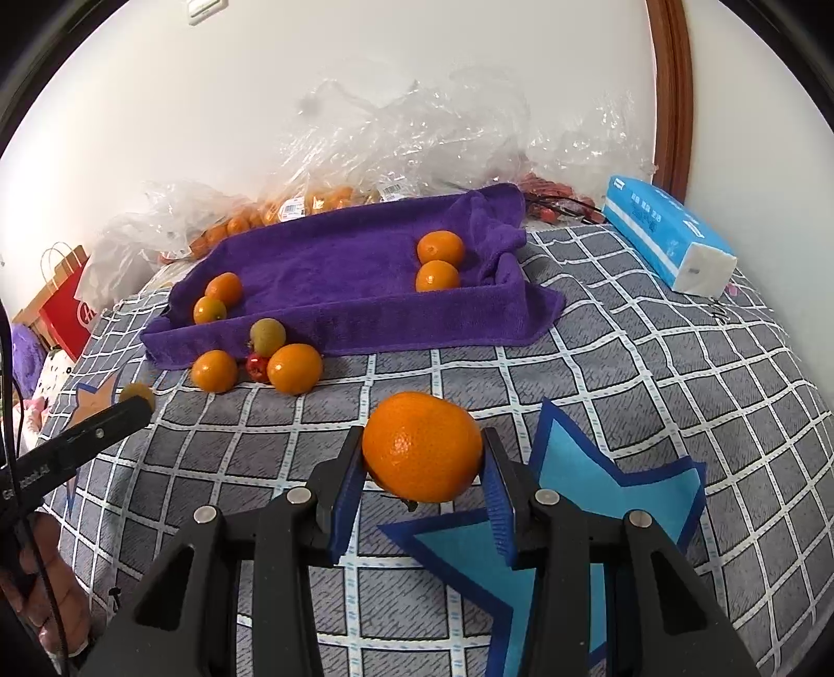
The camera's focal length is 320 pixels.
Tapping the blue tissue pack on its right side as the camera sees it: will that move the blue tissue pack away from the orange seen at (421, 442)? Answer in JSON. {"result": "no"}
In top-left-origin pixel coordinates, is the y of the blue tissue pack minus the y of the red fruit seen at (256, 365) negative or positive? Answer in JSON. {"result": "negative"}
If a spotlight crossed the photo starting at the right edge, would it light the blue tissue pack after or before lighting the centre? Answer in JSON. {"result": "before"}
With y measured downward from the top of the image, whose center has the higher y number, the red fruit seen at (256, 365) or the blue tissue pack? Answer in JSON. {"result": "the red fruit"}
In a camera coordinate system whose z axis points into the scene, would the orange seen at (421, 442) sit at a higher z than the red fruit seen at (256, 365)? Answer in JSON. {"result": "no"}
